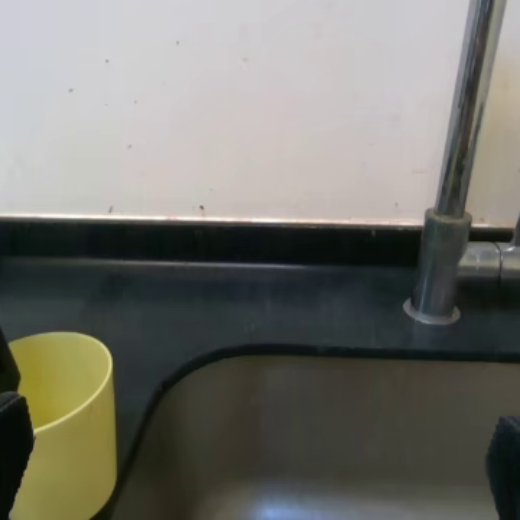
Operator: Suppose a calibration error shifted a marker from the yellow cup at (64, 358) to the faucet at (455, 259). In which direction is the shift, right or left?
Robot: right
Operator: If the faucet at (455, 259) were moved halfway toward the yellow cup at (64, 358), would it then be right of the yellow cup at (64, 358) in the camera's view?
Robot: yes
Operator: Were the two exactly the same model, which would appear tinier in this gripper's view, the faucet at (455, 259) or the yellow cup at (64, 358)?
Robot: the faucet
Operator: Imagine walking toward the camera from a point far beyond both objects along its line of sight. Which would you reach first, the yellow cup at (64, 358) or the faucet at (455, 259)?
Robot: the faucet
